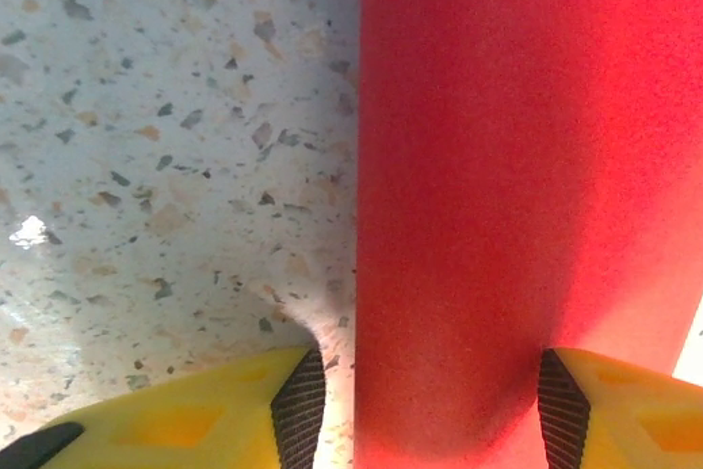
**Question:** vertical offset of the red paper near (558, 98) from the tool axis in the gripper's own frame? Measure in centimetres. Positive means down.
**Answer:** -4.7

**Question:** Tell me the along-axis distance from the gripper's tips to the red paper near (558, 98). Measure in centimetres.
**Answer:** 1.0

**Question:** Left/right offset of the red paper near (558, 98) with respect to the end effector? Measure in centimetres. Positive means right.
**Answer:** +1.9

